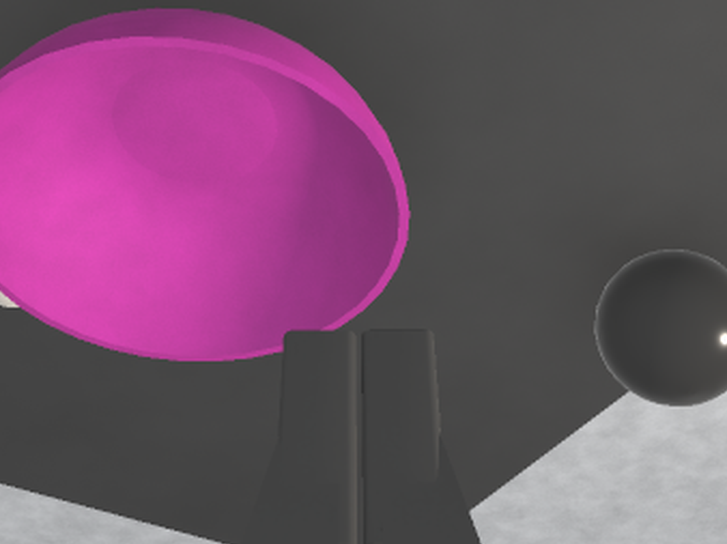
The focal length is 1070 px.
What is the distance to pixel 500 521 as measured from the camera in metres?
2.058

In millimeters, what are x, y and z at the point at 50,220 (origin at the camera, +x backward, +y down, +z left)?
(-358, -17, 105)

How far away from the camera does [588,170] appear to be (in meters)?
0.373

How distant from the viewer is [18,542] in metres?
2.107

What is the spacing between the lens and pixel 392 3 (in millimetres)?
320

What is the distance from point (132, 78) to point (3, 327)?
0.150 m

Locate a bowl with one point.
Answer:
(177, 188)

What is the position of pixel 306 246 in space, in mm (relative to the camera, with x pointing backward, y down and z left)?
(-371, -9, 20)

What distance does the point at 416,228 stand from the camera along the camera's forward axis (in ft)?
1.295

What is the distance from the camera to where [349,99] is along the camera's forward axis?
28.9 centimetres

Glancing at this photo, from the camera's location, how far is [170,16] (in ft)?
0.920

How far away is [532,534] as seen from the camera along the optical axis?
2.097m

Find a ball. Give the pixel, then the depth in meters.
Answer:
(676, 327), 0.367 meters
